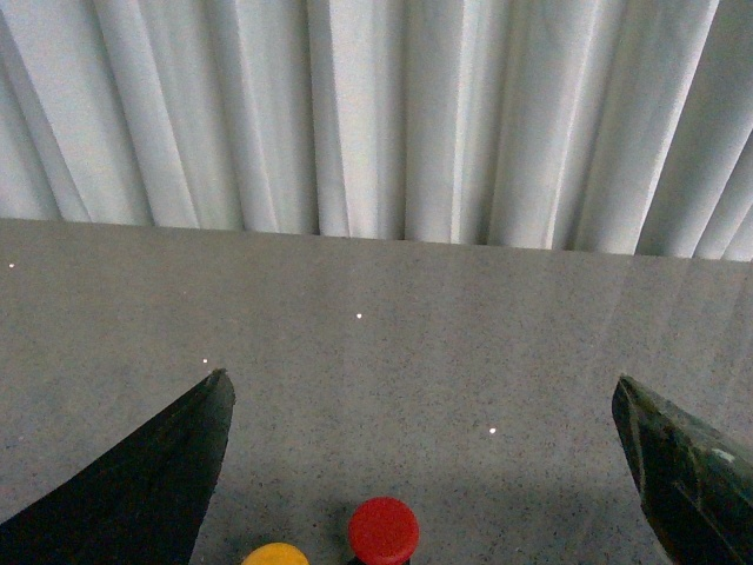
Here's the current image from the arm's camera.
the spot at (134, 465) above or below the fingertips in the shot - below
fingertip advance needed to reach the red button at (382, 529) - 7 cm
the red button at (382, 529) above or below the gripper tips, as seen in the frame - below
